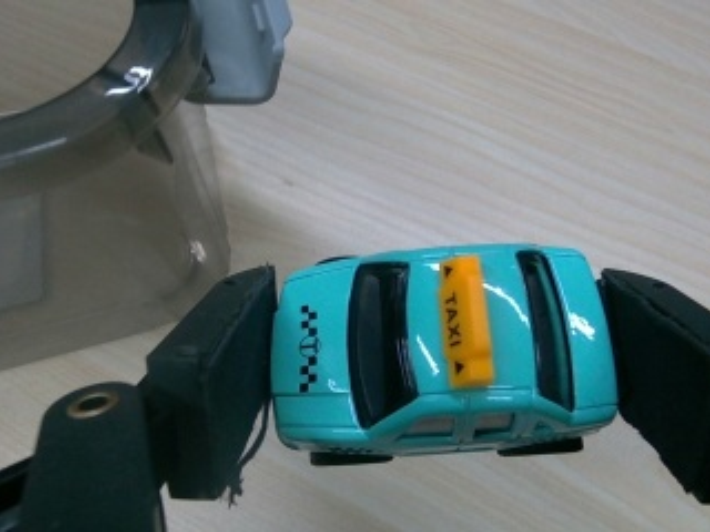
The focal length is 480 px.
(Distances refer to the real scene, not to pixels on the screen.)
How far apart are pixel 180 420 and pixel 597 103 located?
0.275 m

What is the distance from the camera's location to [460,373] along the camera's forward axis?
7.0 centimetres

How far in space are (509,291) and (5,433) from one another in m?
0.200

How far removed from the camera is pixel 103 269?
0.175 meters

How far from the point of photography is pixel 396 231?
0.736 feet

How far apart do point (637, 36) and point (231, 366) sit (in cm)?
32.6

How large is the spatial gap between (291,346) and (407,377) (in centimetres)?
2.1

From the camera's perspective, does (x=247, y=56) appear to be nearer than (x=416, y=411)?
No

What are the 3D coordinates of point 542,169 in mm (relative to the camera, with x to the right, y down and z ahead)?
(96, -49, 239)

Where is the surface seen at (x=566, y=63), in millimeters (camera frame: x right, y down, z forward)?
(124, -119, 272)

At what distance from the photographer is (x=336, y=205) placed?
0.757 ft

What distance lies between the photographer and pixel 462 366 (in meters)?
0.070

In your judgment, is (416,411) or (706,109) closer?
(416,411)

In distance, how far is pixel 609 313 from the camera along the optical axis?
82 mm

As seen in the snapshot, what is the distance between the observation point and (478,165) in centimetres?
24.1

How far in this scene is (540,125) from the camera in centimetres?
25.2

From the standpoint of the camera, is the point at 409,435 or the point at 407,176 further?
the point at 407,176

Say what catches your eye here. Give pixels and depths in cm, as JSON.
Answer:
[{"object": "turquoise toy taxi", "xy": [440, 351], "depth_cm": 7.3}]
